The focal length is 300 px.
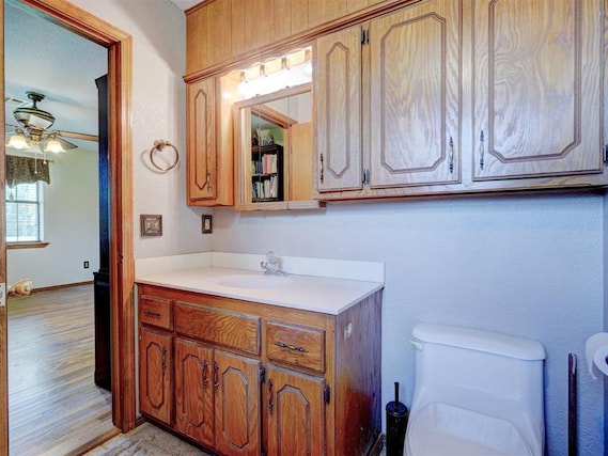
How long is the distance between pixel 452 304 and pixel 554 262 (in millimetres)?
444

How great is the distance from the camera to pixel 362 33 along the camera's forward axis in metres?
1.41

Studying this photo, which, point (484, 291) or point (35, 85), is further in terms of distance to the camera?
point (35, 85)

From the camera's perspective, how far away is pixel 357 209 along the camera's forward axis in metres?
1.69

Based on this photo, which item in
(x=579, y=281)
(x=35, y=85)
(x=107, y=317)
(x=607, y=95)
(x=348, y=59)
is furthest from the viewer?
(x=35, y=85)

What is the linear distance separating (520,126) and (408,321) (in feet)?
3.26

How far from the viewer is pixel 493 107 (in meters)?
1.14

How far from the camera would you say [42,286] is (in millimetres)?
4997

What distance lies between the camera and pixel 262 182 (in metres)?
1.96

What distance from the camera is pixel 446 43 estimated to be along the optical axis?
122 centimetres

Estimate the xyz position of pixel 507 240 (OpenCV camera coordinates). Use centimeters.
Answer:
(90, 6, 133)

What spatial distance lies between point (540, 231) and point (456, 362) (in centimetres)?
65

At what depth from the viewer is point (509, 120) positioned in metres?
1.12

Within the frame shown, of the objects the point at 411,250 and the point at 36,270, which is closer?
the point at 411,250

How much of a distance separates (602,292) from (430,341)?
2.23 ft

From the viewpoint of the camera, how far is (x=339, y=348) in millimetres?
1163

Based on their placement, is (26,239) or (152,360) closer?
(152,360)

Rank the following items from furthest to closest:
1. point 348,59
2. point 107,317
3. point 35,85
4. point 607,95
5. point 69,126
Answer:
point 69,126, point 35,85, point 107,317, point 348,59, point 607,95

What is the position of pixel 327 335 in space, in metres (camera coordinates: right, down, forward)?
(0.09, 0.41, 1.15)

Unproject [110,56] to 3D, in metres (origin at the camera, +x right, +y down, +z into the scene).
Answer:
(-1.12, -1.00, 1.78)

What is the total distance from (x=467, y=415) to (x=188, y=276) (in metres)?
1.56

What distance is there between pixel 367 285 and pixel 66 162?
5.91 meters

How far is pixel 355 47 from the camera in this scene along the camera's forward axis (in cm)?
142
